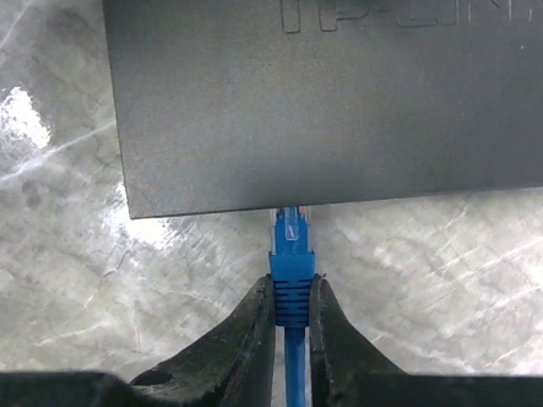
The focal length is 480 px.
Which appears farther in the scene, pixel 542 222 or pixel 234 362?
pixel 542 222

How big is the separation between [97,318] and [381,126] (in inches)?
4.20

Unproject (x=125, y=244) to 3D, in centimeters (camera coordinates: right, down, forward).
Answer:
(-4.6, 1.3, 15.5)

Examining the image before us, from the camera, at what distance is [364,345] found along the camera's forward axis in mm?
91

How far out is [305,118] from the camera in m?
0.130

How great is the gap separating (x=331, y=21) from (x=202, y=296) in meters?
0.091

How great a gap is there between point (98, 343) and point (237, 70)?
0.097 metres

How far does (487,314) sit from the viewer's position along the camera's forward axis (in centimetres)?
15.7

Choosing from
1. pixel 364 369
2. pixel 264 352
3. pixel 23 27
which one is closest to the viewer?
pixel 364 369

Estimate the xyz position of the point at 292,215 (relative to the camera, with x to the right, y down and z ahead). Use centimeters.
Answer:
(0.6, 0.3, 14.1)

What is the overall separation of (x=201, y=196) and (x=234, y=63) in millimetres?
37

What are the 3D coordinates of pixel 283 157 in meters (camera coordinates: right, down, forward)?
(0.003, -0.012, 0.132)

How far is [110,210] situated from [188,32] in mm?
59

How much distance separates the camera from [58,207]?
0.154 meters

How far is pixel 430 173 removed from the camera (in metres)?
0.126

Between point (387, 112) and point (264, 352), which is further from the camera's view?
point (387, 112)

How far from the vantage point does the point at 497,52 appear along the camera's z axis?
12.2cm

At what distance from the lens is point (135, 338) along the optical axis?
0.518 ft

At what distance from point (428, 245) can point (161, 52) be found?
10.0 cm

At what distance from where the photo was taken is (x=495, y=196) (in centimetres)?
15.4

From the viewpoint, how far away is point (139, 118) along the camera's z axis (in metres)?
0.134

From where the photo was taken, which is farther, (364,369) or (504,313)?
(504,313)

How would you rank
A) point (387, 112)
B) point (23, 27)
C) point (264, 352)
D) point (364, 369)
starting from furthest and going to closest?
point (23, 27) > point (387, 112) > point (264, 352) > point (364, 369)
